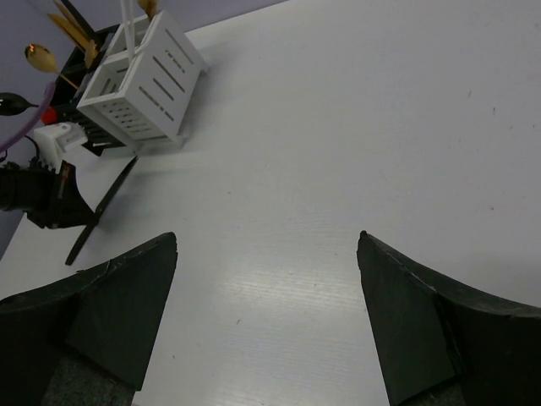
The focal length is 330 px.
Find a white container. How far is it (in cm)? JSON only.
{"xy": [138, 101], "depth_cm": 48.1}
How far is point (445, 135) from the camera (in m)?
0.39
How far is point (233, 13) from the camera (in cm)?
68.0
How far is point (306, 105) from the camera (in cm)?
49.4
